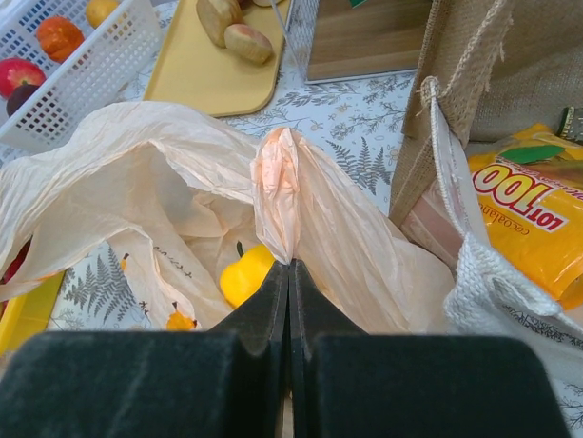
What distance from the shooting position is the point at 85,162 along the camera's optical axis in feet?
0.983

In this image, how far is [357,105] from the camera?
0.453 meters

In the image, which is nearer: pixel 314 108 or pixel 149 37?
pixel 314 108

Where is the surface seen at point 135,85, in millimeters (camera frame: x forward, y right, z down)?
(618, -259, -222)

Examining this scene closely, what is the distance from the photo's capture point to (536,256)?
0.234 m

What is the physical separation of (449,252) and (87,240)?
0.996 ft

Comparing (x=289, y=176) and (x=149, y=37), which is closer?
(x=289, y=176)

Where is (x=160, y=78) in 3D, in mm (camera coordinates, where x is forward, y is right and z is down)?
(596, -210, -224)

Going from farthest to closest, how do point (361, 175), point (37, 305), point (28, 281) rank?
point (37, 305) > point (361, 175) > point (28, 281)

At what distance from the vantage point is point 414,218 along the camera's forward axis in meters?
0.278

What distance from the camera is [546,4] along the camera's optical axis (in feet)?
0.861

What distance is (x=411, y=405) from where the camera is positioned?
31 mm

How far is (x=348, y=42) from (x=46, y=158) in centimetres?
37.4

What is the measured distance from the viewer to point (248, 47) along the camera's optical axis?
493 mm

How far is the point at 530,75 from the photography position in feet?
1.075

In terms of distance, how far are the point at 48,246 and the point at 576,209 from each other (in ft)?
1.314

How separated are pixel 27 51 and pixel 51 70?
0.150ft

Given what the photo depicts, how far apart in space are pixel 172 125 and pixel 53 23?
528 mm

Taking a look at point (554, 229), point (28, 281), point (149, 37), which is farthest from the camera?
point (149, 37)

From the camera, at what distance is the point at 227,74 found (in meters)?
0.547

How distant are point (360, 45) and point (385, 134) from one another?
13.7 cm

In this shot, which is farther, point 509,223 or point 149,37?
point 149,37

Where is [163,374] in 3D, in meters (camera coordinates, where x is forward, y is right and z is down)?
(0.032, -0.011, 0.013)
